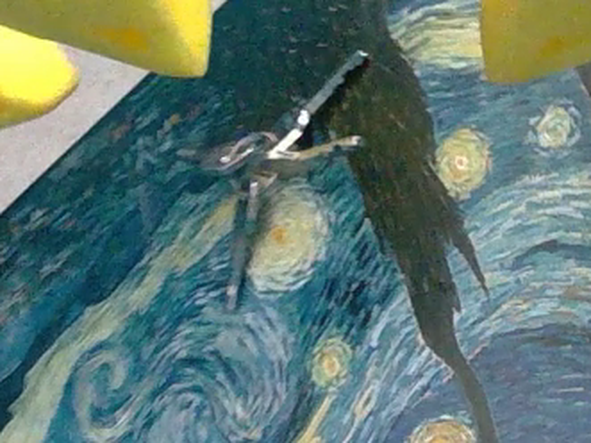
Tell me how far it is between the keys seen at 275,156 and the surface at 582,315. 3.8 in
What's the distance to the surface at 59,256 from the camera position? 10.1 in
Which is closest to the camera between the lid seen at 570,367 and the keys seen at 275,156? The lid
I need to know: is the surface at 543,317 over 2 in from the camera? Yes
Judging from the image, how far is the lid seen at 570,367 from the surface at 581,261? 0.8 in
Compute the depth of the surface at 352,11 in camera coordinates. 7.4 in
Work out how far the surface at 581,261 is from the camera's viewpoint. 5.0 in
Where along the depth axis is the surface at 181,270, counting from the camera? 8.2 in
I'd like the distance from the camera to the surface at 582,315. 4.9 in
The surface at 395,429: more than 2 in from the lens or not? Yes
